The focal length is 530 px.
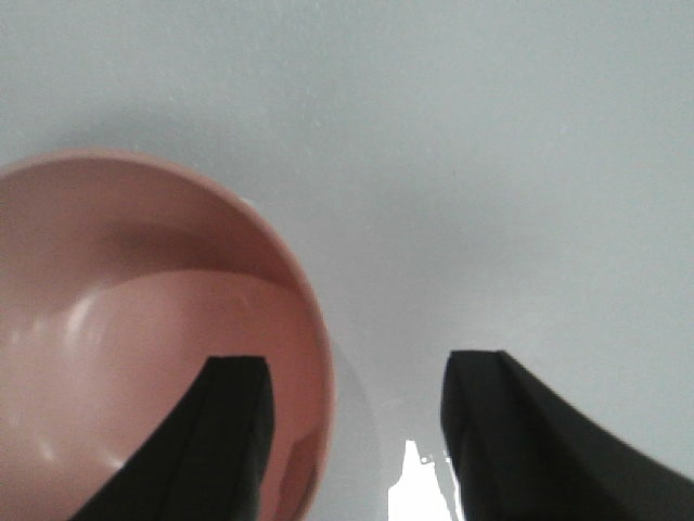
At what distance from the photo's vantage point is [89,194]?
15.6 centimetres

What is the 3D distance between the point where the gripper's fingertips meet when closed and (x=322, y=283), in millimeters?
84

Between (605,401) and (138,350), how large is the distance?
17.2 centimetres

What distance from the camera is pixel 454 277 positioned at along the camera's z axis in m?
0.199

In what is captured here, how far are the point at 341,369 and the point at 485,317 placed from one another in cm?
5.7

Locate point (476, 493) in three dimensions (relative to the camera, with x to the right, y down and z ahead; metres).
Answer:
(0.022, 0.040, 0.088)

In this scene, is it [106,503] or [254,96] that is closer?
[106,503]

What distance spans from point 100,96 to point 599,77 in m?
0.185

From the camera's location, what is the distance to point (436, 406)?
20.1 cm

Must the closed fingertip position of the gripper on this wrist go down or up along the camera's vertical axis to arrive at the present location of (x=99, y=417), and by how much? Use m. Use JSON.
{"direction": "down", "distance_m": 0.030}

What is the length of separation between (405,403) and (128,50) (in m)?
0.168

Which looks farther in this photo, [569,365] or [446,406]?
[569,365]

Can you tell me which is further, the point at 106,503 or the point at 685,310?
the point at 685,310

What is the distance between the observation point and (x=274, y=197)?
7.73 inches

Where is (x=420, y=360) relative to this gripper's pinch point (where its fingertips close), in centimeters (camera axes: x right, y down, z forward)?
(2.6, 1.0, 8.4)

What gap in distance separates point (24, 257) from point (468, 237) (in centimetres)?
14.8

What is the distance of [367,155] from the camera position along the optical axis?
198 mm

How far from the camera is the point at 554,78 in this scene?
0.198 meters

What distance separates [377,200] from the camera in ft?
0.649

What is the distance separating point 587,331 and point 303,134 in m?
0.127

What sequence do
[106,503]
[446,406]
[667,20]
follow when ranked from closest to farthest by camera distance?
[106,503]
[446,406]
[667,20]

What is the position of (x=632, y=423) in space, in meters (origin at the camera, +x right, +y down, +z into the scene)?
(0.106, 0.064, 0.197)

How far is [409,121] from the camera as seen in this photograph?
0.652ft

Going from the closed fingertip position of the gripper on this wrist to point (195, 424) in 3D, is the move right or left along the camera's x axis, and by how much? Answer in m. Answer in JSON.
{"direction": "left", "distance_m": 0.027}

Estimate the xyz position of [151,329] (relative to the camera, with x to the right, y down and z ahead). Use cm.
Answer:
(-6.9, 2.9, 19.4)

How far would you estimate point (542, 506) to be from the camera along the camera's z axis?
0.265 ft

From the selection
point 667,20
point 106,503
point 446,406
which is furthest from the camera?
point 667,20
